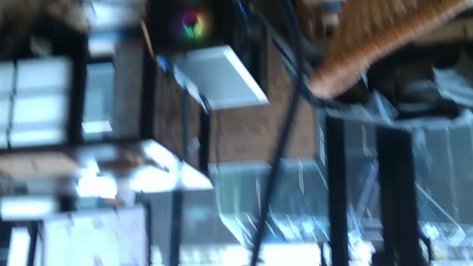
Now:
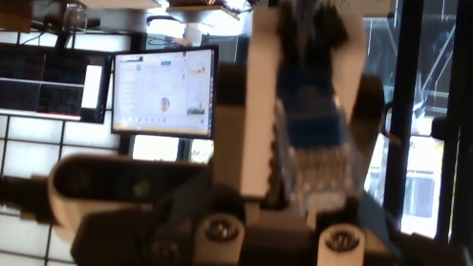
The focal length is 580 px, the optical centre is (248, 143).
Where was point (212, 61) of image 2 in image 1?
[146, 219]
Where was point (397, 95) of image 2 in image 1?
[333, 231]
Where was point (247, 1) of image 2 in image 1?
[177, 157]
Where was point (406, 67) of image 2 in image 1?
[338, 203]
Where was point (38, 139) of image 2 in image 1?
out of view
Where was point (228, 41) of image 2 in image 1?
[162, 197]
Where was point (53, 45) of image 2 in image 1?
out of view
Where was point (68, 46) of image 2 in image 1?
out of view
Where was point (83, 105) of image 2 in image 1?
out of view
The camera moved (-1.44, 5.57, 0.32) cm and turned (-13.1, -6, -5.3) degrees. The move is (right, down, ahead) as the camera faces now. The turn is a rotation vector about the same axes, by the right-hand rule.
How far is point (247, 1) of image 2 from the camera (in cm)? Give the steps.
In image 1: (177, 157)
Lens distortion: small
Corrected for the turn = (177, 157) rotated by (13.1, 6, 5.3) degrees = (243, 19)
Parallax in y = 19 - 1 = 18 px
Pixels from centre = 19 - 143 = -124 px
Depth = (focal length × move down - pixels from centre × move ahead) / parallax = (580 × 5.57 - (-124) × 0.32) / 18 = (3230.6 - (-39.68)) / 18 = 3270.28 / 18 = 181.7 cm
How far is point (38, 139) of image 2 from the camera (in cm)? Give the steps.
In image 1: out of view, so can't triangulate
Estimated depth ≈ 254.2 cm
